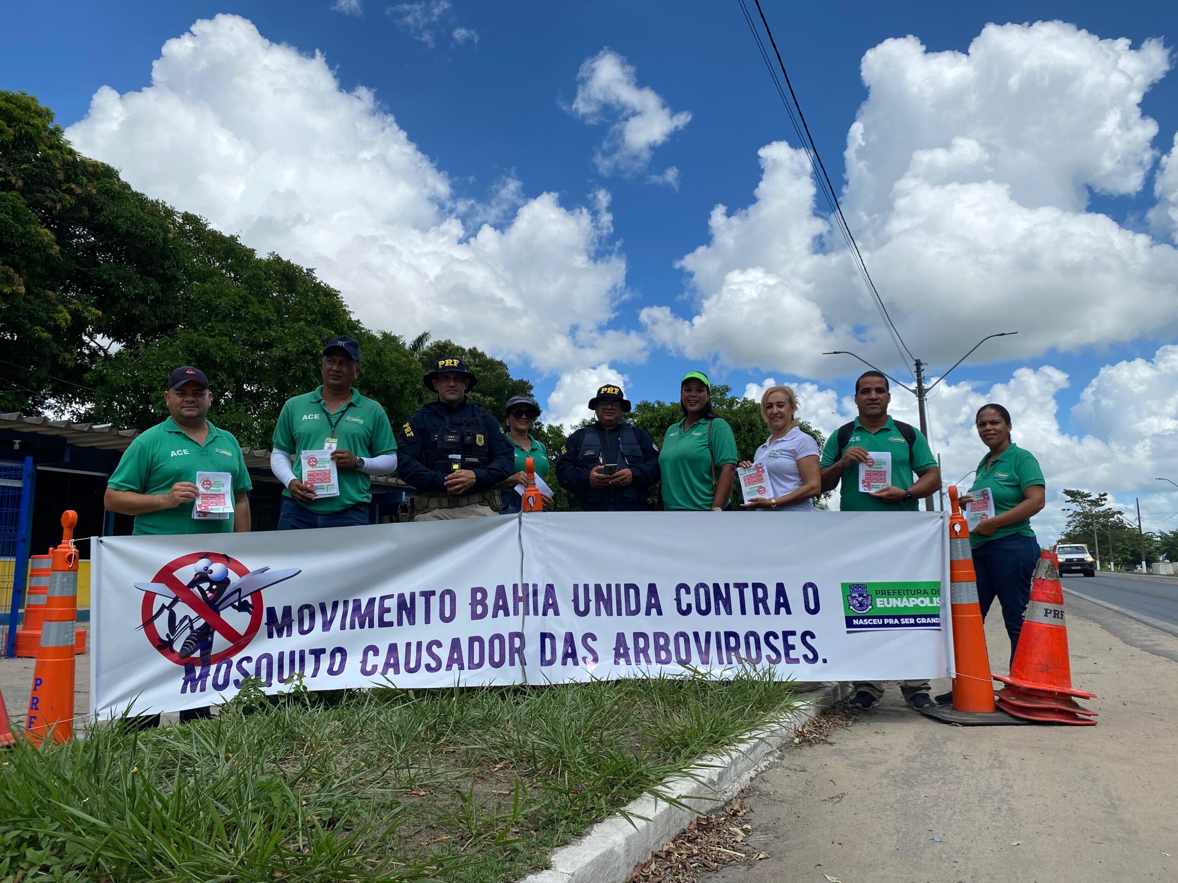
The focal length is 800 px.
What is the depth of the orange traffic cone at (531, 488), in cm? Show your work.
Edge pixels: (531, 457), (531, 512)
Actual size ≈ 32.7 cm
Size in pixels = 512 − 457 = 55 px
Distance from the camera = focal length × actual size / size in pixels = 800 × 32.7 / 55 = 475.6 cm
